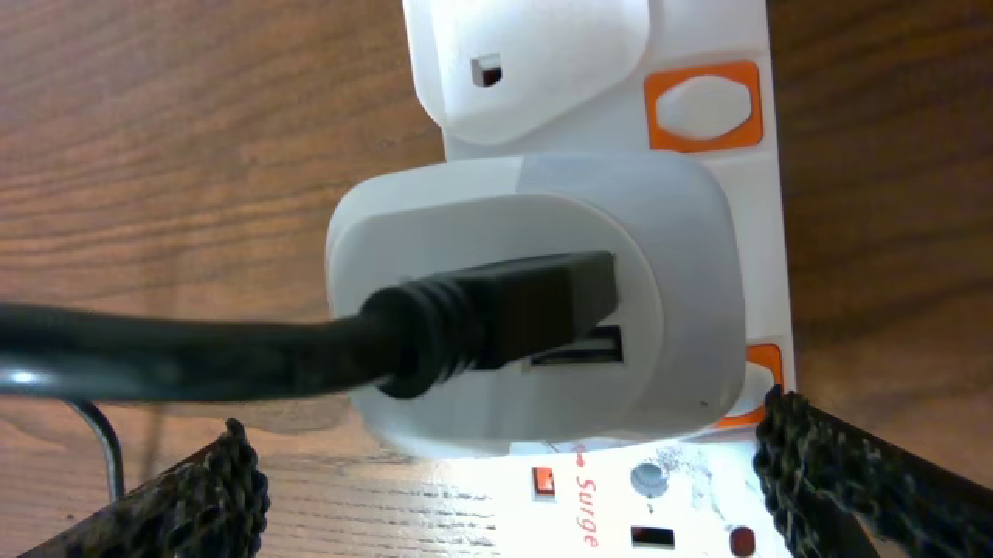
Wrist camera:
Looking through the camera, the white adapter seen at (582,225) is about 0.067m away.
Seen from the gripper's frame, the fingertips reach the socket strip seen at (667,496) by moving 0.036m to the right, 0.012m down and 0.002m forward.
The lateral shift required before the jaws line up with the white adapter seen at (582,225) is 0.012m to the right.
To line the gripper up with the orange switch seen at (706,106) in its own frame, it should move 0.039m to the right and 0.061m up.
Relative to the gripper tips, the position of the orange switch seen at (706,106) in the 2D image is higher.
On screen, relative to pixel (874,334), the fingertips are lower.
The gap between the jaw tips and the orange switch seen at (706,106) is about 0.077m.
